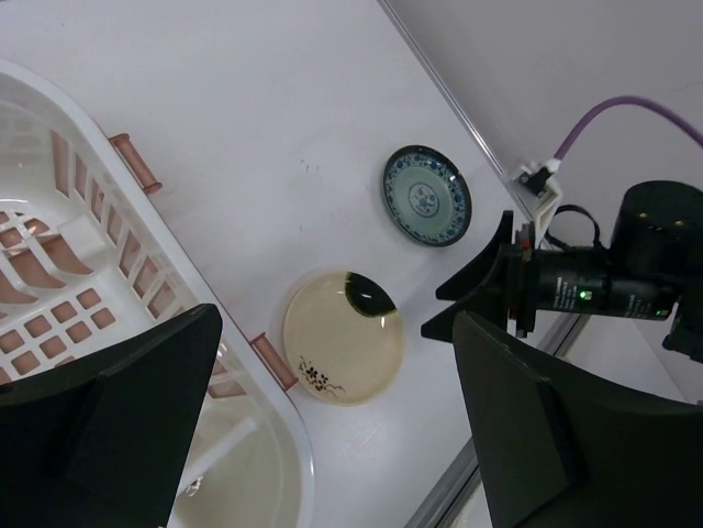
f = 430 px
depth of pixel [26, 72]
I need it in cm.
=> 27.2
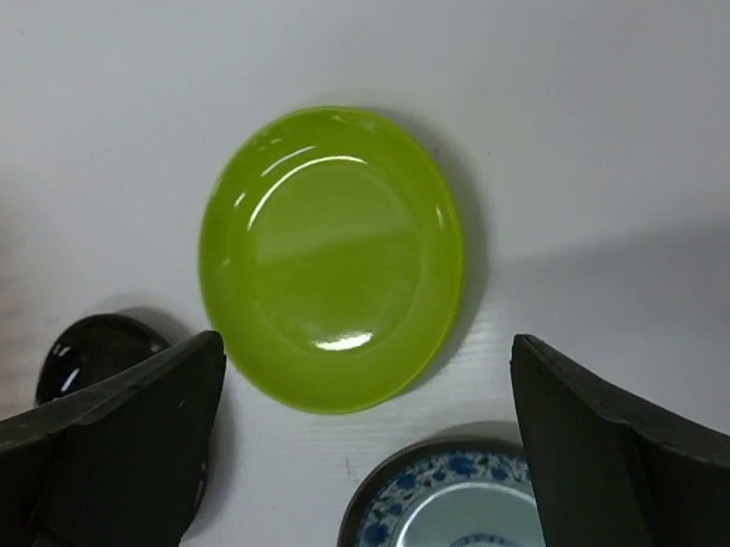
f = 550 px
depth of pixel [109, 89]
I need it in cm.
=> 36.1
